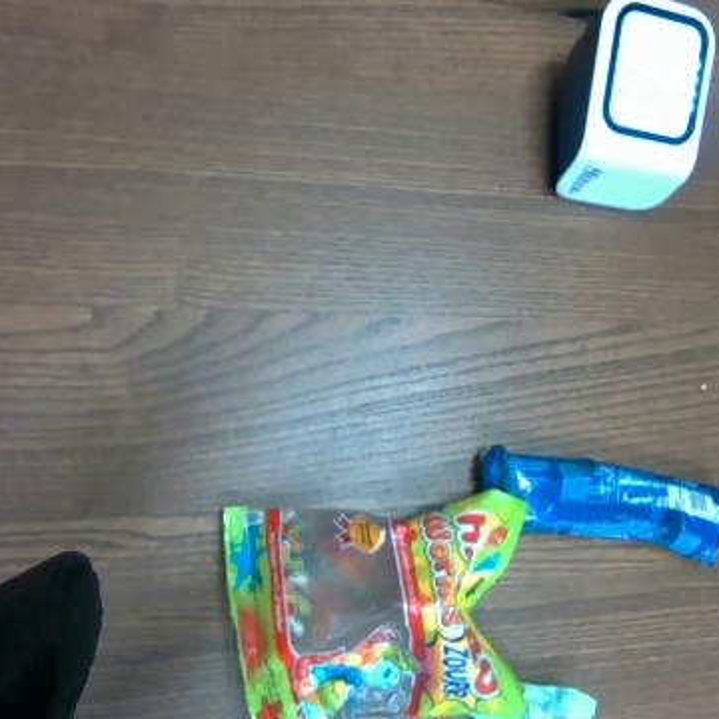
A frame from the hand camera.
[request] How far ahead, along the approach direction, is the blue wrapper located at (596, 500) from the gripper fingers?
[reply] 26.6 cm
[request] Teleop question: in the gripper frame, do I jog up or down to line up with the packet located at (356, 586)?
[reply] down
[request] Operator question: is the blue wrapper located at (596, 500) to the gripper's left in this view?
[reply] no
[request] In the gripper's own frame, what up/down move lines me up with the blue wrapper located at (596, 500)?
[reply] down by 19.3 cm
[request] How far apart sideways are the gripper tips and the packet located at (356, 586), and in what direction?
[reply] left by 4.2 cm
